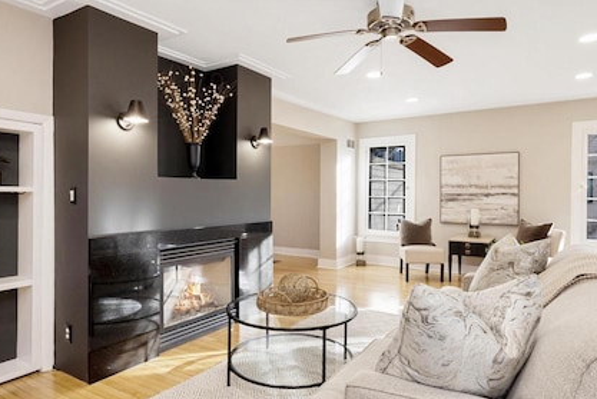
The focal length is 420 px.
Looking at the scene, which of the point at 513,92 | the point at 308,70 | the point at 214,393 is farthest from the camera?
the point at 513,92

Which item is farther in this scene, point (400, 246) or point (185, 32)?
point (400, 246)

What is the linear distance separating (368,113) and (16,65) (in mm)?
4884

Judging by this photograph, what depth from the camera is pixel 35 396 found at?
103 inches

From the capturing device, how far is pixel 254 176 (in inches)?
173

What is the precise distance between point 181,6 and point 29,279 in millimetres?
2183

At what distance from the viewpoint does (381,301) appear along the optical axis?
496 cm

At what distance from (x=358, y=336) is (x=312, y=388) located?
3.76 feet

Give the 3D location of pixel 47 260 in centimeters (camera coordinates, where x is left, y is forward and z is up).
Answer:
(178, 298, -44)

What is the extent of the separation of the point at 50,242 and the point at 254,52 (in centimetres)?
232

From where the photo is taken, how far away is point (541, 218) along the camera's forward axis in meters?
5.80

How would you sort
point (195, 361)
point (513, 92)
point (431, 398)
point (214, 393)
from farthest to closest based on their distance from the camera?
point (513, 92)
point (195, 361)
point (214, 393)
point (431, 398)

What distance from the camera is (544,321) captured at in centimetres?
165

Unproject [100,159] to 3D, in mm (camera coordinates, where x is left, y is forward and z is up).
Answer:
(1372, 2915, 278)

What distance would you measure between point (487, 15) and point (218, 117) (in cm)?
256

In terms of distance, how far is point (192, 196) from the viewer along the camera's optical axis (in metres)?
3.67

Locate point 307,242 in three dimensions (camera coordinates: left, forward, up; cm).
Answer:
(-17, 821, -84)

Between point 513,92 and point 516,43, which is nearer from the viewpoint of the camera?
point 516,43

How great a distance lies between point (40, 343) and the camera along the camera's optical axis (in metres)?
2.97

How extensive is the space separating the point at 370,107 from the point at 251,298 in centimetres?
396

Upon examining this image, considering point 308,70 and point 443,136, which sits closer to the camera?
point 308,70

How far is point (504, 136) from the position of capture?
20.0 ft

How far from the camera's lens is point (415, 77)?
15.2 ft
